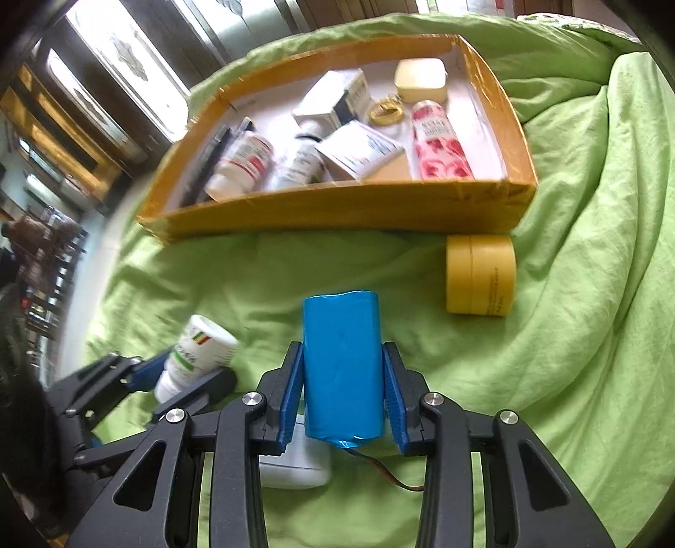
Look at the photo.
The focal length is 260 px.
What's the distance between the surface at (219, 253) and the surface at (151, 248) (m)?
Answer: 0.111 m
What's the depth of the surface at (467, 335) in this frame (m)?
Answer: It's about 0.115 m away.
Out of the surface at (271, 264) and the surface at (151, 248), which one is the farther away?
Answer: The surface at (151, 248) is further.
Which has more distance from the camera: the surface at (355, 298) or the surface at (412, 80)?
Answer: Farther: the surface at (412, 80)
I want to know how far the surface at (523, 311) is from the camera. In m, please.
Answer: Around 0.112 m.
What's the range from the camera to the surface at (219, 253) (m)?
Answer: Around 0.187 m.
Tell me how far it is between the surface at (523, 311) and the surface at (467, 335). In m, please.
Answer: They're about 0.036 m apart.
